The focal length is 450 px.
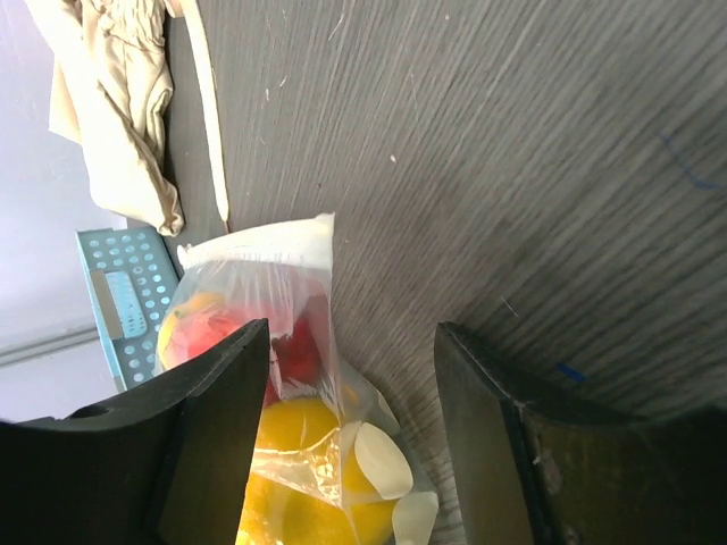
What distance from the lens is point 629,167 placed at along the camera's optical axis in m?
0.092

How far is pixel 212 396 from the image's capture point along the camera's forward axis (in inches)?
3.62

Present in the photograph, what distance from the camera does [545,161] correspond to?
0.352 ft

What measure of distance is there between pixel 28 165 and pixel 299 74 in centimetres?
60.0

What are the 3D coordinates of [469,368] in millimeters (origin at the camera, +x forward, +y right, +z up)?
(102, 26, -21)

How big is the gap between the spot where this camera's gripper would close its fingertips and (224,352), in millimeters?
49

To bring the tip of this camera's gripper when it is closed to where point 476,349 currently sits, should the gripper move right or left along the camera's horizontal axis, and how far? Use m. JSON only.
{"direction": "right", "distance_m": 0.033}

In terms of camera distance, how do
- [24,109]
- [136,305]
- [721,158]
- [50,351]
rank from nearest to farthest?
[721,158] → [136,305] → [24,109] → [50,351]

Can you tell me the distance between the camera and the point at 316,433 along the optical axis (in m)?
0.167

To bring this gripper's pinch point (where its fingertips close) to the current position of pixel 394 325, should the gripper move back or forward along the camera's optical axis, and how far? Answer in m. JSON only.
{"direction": "forward", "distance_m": 0.027}

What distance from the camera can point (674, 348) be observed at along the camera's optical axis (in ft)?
0.308

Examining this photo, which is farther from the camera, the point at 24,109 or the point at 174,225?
the point at 24,109

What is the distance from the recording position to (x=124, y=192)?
1.391ft

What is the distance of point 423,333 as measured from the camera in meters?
0.163

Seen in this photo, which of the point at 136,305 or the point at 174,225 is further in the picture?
the point at 136,305

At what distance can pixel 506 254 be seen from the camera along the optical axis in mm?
124

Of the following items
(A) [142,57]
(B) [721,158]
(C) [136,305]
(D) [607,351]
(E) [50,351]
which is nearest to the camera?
(B) [721,158]

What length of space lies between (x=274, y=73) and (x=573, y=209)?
0.155m

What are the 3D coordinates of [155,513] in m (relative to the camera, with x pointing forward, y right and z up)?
(0.068, -0.031, -0.037)

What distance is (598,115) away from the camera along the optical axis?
0.311 feet

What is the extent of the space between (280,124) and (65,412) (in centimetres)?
90.8

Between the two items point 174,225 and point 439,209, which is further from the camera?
point 174,225

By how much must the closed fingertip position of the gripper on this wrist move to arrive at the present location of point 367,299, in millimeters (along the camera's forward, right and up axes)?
(39, 6, 9)

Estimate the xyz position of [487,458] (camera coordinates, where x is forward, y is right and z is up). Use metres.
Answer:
(0.089, 0.026, -0.036)

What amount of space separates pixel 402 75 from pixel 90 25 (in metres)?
0.298

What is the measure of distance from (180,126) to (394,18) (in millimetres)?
261

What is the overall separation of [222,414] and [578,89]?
0.106 m
